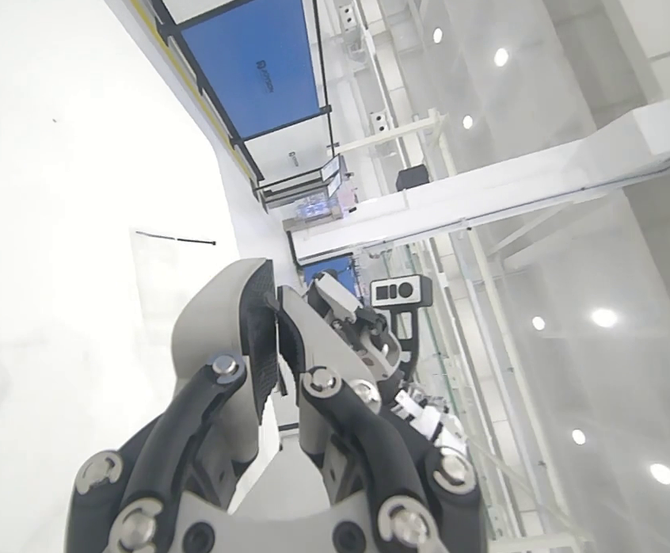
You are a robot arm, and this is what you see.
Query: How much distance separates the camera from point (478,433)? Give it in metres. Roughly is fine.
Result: 5.1
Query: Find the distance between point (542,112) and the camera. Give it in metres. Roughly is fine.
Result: 3.5
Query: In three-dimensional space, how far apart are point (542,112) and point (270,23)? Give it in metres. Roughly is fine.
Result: 2.5
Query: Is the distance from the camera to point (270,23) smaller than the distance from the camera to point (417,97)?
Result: yes
